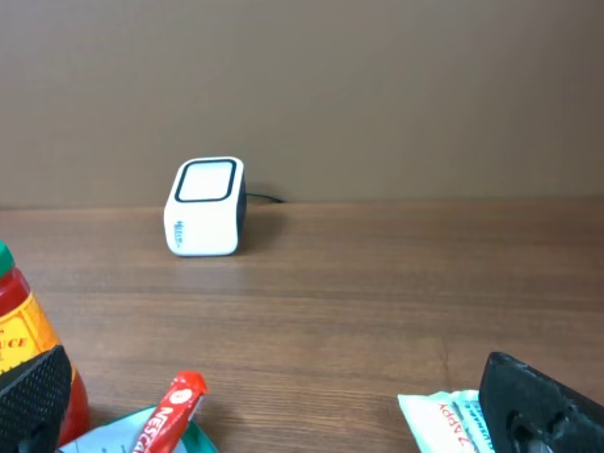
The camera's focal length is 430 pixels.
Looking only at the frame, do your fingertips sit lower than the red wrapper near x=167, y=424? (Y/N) N
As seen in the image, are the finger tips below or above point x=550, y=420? above
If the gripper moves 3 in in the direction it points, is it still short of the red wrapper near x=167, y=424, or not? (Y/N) Y
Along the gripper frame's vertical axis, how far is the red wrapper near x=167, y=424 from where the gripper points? 6.4 in down
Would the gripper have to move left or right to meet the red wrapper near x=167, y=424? left
